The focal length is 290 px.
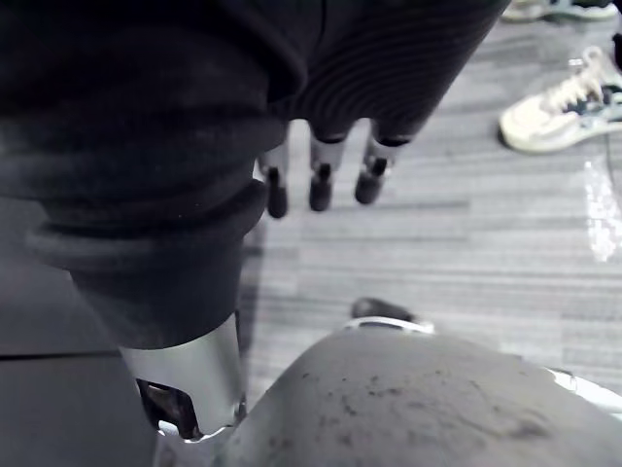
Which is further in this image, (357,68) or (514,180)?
(514,180)

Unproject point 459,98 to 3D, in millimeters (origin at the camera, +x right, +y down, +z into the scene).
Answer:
(305, -286, 576)

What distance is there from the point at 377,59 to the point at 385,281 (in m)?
0.517

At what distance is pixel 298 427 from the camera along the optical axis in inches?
3.31

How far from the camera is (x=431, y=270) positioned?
0.529 meters

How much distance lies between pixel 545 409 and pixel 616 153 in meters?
0.637

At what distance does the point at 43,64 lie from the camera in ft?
0.113

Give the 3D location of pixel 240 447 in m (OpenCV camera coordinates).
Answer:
(-0.018, 0.056, 0.082)

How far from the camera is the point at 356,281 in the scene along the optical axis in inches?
22.26

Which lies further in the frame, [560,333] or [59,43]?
[560,333]

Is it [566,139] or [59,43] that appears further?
[566,139]

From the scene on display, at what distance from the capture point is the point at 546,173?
0.505 meters

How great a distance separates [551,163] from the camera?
50.5 cm

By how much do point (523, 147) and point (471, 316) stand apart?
0.303m

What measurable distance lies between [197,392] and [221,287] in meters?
0.036

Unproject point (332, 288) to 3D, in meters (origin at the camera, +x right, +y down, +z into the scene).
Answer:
(0.057, 0.086, 0.577)

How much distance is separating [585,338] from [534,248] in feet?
0.494

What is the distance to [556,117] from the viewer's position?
45.5 cm

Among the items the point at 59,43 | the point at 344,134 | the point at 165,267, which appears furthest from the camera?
the point at 344,134

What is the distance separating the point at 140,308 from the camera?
62 mm

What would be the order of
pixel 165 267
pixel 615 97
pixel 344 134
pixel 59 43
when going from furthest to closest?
pixel 615 97
pixel 344 134
pixel 165 267
pixel 59 43

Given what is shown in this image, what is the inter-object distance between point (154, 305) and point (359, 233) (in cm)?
54.1

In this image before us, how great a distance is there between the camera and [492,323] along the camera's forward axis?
48.5 centimetres
